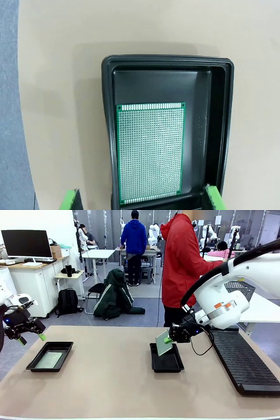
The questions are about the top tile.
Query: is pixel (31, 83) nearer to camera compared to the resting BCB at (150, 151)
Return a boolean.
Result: True
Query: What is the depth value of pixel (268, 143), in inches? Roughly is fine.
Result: Maybe 12 in.
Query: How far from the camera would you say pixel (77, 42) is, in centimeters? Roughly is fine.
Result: 22 cm or so.
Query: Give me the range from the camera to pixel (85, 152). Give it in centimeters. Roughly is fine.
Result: Approximately 24 cm.
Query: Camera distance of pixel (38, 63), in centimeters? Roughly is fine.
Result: Depth: 21 cm.
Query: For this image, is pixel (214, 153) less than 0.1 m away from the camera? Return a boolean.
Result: False
